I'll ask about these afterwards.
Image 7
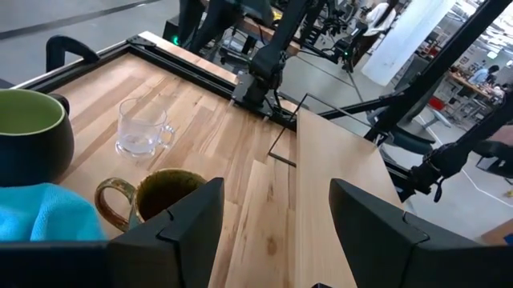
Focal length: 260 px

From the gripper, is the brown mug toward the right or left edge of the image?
Left.
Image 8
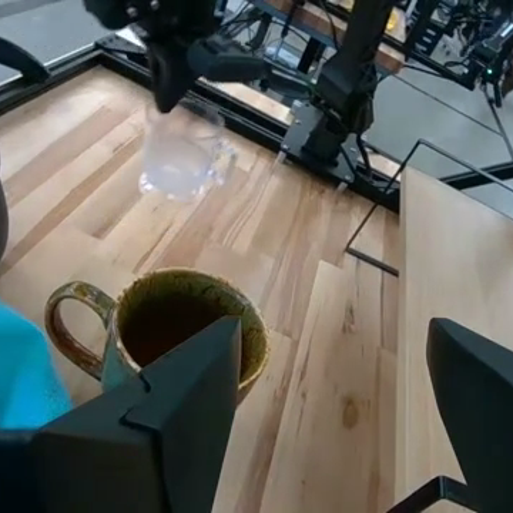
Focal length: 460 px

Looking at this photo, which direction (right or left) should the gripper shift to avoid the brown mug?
Right.
